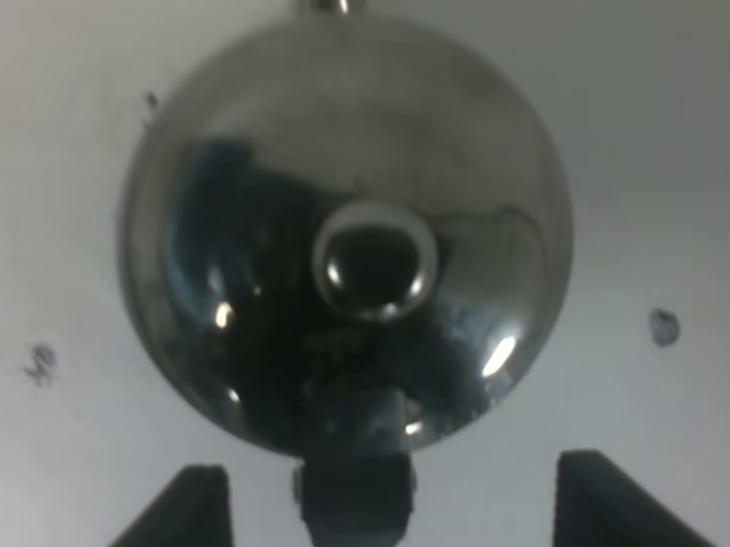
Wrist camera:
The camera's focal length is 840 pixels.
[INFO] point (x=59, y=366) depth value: 21.5 cm
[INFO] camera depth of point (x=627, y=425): 23.8 cm
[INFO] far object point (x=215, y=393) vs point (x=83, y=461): point (x=83, y=461)
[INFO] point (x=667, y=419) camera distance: 23.9 cm
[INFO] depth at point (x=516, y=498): 23.4 cm
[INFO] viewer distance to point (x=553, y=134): 23.1 cm
